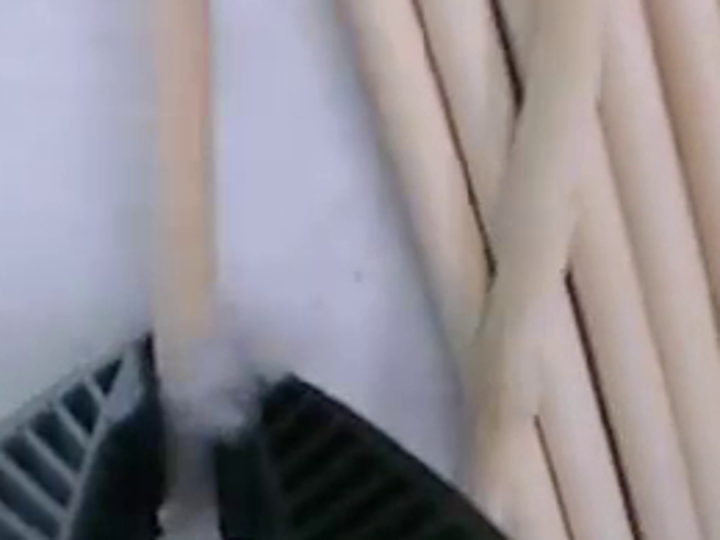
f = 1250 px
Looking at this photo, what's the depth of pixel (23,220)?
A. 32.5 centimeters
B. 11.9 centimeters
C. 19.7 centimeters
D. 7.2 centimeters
B
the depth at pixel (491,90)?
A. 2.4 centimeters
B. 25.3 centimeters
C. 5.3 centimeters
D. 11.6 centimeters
D
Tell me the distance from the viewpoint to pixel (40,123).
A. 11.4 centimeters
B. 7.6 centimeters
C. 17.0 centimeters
A
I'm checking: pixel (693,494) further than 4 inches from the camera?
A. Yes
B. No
A
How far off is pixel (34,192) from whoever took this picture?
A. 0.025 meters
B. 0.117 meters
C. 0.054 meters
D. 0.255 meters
B
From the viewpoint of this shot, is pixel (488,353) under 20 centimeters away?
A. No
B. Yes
B
